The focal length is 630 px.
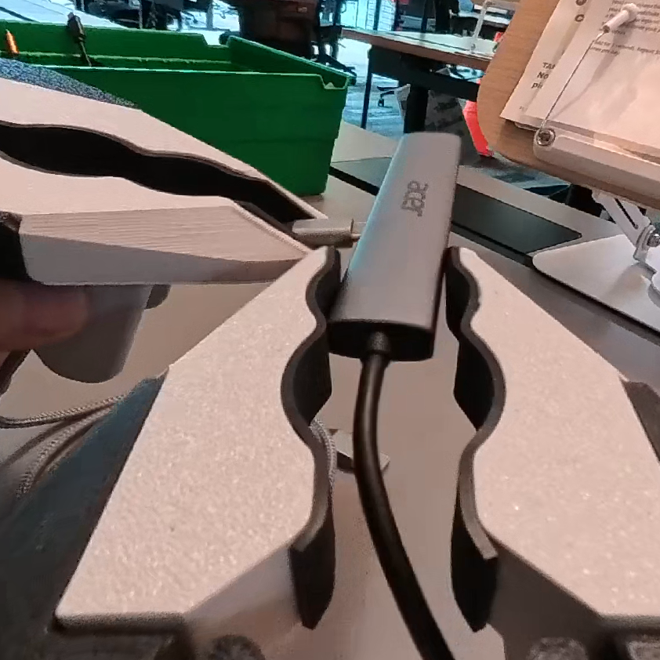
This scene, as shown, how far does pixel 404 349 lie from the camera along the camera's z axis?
12.1cm

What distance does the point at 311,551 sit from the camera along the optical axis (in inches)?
2.87

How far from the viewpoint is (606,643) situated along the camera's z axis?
2.41 inches

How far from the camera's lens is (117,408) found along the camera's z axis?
9.2 cm

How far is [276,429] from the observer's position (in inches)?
3.39
